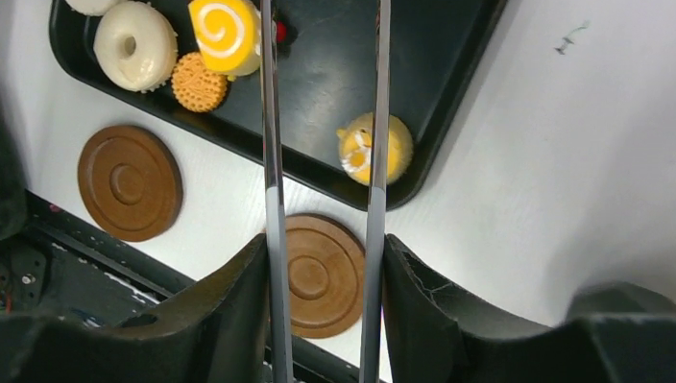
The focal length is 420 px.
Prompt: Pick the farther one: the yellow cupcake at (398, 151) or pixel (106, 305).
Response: My answer is pixel (106, 305).

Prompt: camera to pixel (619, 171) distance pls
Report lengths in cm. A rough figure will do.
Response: 28 centimetres from the camera.

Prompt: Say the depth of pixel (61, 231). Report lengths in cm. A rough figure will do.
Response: Around 44 centimetres.

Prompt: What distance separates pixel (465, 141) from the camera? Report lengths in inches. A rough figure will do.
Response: It's roughly 12 inches from the lens.

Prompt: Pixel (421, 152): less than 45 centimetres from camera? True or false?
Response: True

